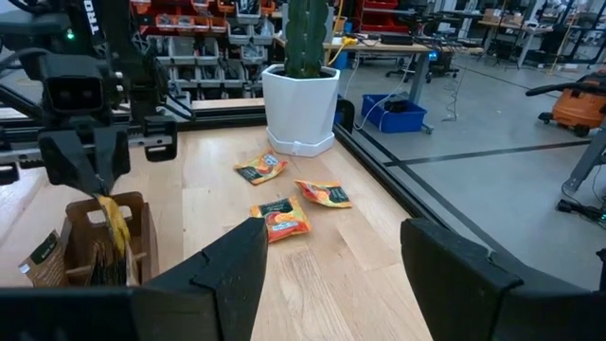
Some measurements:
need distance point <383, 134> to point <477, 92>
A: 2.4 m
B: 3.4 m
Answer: A
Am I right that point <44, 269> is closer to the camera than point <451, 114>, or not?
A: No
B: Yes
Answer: B
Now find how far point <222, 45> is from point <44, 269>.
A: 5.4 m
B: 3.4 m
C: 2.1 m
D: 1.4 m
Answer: C
